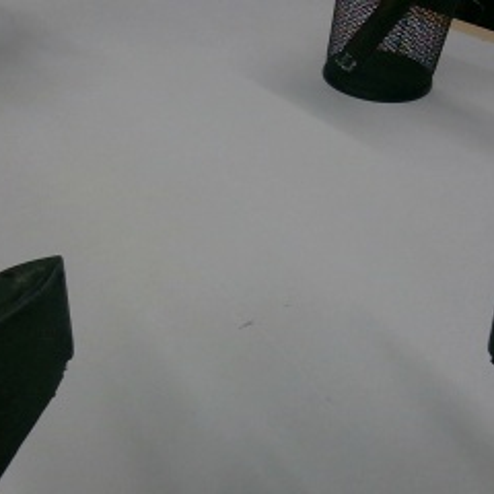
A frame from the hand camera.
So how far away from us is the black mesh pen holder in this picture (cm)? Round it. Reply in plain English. Its depth is about 30 centimeters.
